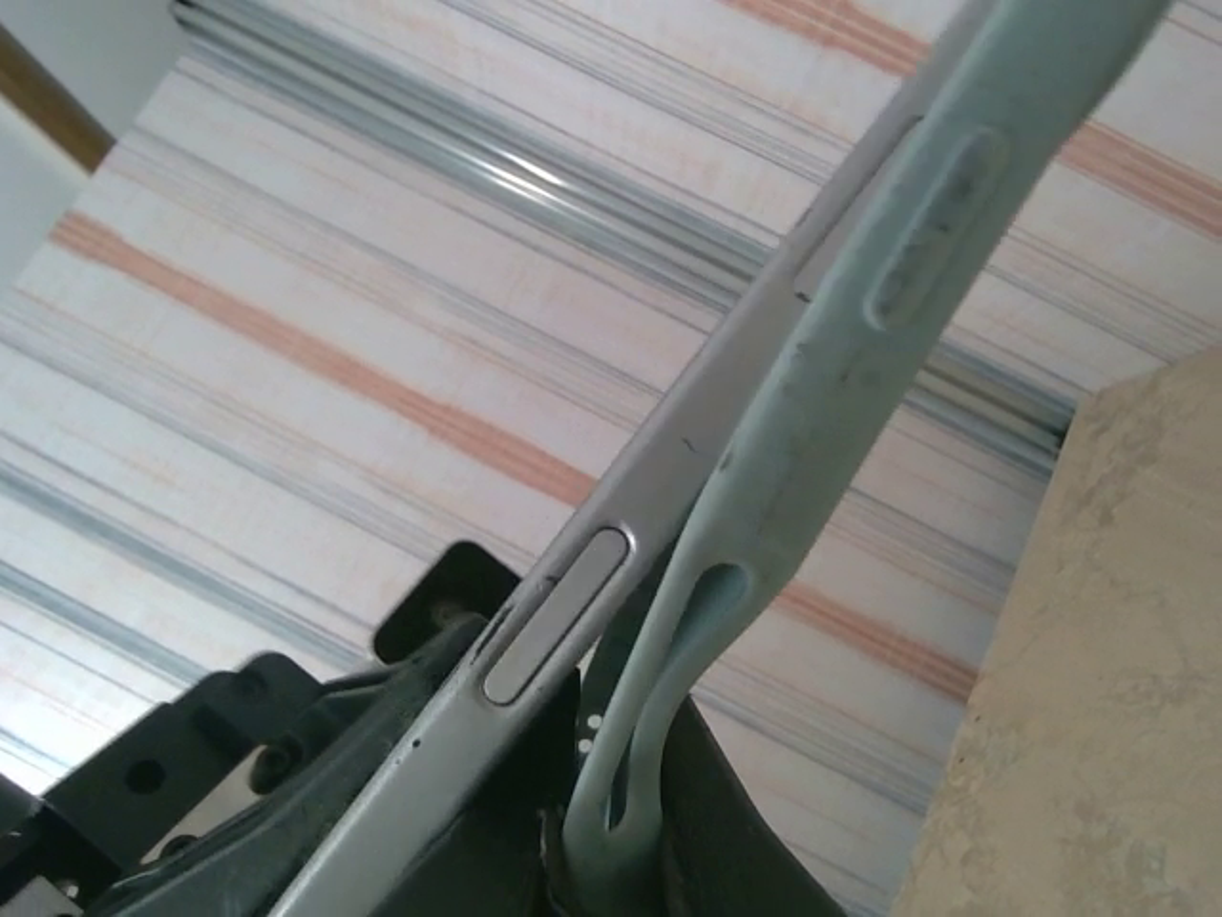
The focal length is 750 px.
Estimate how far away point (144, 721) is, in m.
0.150
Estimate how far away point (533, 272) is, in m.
0.732
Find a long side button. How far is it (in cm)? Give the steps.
Location: (537, 640)
Edges: (490, 700), (620, 533)
Size in pixels = √((620 − 490)² + (700 − 533)²) = 212 px
Real size ≈ 2.0 cm
Distance = focal length × real size ÷ size in pixels = 750 × 2.0 ÷ 212 = 7.1 cm
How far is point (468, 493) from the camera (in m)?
0.691
